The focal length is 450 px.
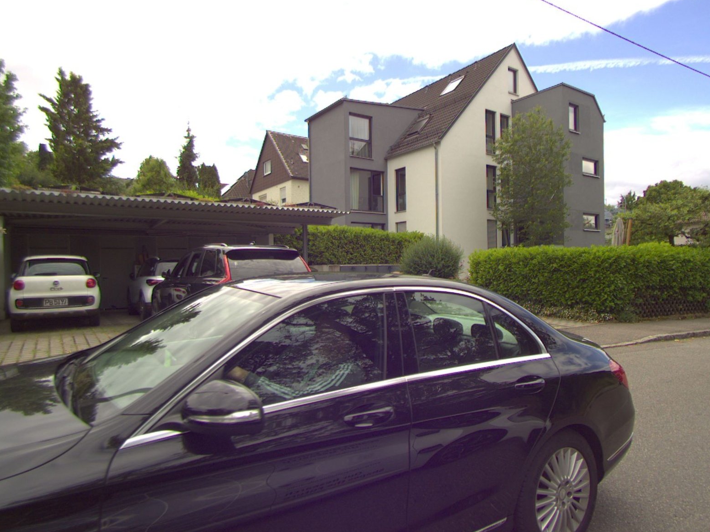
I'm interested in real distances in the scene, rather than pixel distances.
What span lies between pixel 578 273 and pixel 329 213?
7.78 meters

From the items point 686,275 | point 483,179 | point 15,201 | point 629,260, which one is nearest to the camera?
point 15,201

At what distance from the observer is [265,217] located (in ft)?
46.7

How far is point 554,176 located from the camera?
23676 mm

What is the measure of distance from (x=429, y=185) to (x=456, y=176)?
1.51 metres

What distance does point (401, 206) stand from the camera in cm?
2682

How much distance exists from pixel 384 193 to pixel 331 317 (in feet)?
79.2

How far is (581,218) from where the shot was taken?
85.9 ft

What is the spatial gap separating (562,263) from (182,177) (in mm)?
26699

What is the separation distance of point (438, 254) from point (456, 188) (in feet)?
23.1

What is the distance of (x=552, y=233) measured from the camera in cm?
2106

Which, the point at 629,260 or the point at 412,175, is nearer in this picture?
the point at 629,260

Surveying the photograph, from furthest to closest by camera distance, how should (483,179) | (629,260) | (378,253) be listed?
(483,179)
(378,253)
(629,260)

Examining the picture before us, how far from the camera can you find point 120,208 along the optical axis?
11.8 metres

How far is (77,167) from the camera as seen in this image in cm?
2762

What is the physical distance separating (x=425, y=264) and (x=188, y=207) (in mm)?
8886

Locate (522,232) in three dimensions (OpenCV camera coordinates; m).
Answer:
(8.43, -1.63, 22.82)

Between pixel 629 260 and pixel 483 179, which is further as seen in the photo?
pixel 483 179

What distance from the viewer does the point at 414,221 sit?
78.6 ft

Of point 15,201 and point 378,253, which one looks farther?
point 378,253

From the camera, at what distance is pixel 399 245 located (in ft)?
72.2

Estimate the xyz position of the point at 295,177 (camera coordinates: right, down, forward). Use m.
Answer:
(-4.91, -6.99, 37.05)

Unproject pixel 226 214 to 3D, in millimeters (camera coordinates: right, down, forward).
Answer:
(-3884, -1478, 13512)
